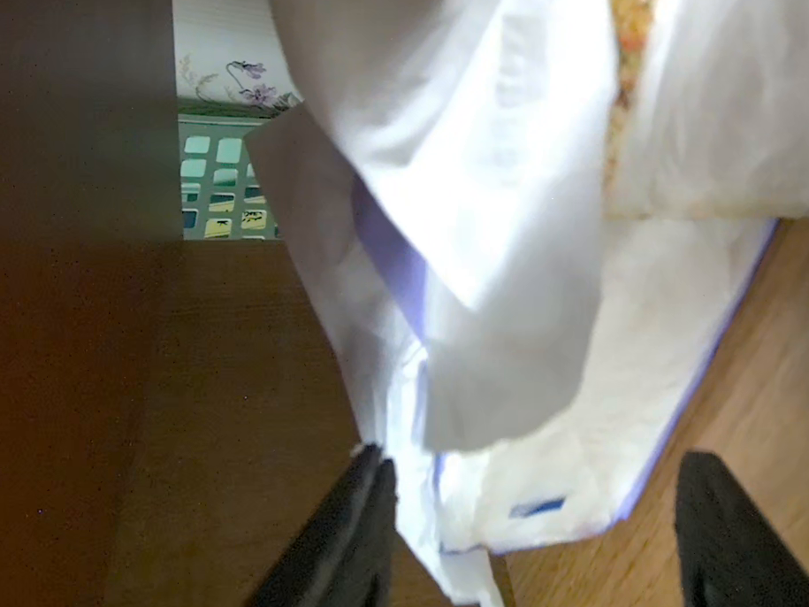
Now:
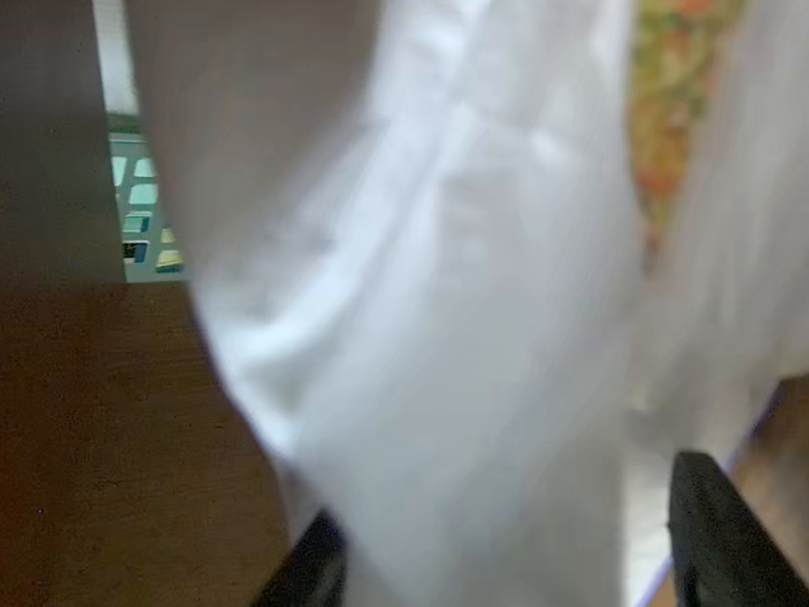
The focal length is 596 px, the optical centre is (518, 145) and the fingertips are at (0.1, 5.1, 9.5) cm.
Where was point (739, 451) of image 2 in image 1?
[723, 326]
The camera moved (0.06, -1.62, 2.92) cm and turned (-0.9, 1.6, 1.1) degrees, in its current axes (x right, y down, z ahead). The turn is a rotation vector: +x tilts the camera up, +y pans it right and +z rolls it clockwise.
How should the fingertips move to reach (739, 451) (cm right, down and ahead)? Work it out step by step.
In image 1: (723, 326)
Lens distortion: small
Without the rotation = (723, 326) rotated by (0.9, -1.6, -1.1) degrees = (707, 310)
Shift in y = 310 − 451 = -141 px
Pixels from centre = 310 − 145 = 165 px
Depth = (focal length × move down − pixels from centre × move ahead) ÷ shift = (596 × (-1.62) − 165 × 2.92) ÷ (-141) = (-965.52 − 481.8) ÷ (-141) = -1447.32 ÷ (-141) = 10.3 cm
Right of the camera ≈ 3.8 cm
Down from the camera ≈ 4.9 cm
Offset = (right, down, depth) − fingertips = (3.8, 4.9, 10.3) − (0.1, 5.1, 9.5) = (3.7, -0.2, 0.8) cm
Between the fingers? maybe
